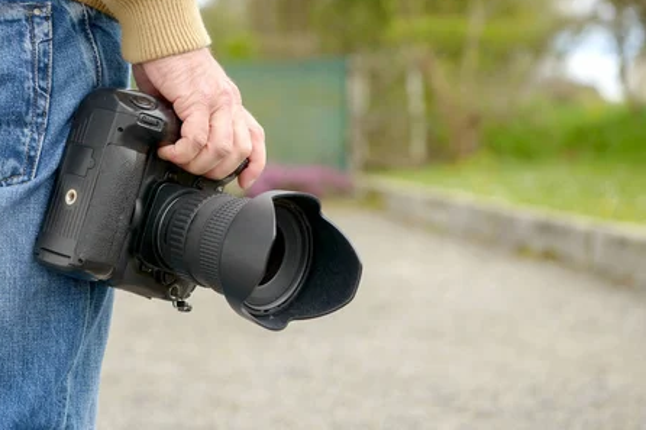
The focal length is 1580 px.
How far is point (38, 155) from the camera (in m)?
1.233
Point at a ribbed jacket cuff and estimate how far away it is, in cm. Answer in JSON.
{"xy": [160, 19], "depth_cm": 126.3}
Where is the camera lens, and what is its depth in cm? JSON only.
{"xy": [252, 255], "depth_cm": 120.9}
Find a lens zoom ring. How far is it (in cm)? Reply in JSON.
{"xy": [216, 241], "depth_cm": 123.9}
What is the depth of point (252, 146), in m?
1.307
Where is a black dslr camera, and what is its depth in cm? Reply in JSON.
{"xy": [186, 222], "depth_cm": 126.3}
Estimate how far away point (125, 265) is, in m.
1.274
